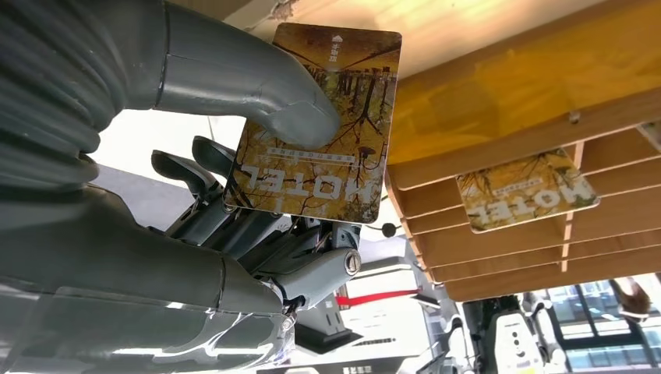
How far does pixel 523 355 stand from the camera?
1767mm

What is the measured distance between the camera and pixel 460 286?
0.998ft

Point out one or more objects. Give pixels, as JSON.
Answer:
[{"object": "wooden organizer", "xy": [546, 102]}]

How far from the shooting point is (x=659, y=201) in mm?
227

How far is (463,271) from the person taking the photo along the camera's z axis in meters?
0.28
